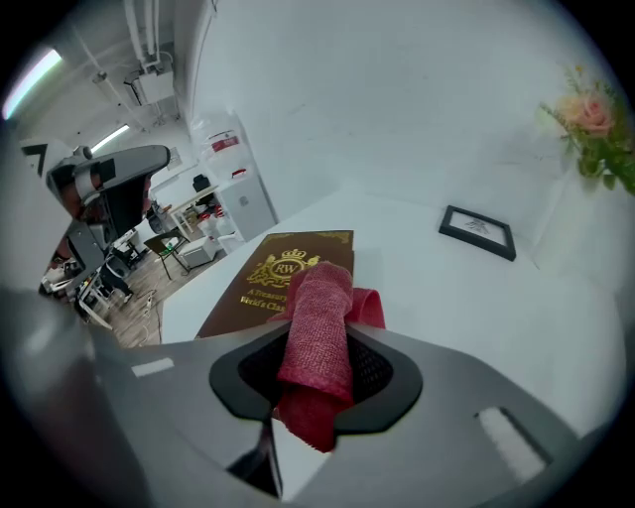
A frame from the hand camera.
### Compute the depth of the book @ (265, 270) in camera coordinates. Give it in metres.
Close to 0.185 m.

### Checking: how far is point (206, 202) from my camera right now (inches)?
The depth is 126.6 in.

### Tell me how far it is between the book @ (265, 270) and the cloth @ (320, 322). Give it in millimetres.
About 128 mm, straight-line.

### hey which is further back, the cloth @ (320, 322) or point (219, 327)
Point (219, 327) is more distant.

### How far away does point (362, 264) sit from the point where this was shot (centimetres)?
Estimated at 22.2 cm.

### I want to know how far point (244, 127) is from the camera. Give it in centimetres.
I'd estimate 70.6 cm.

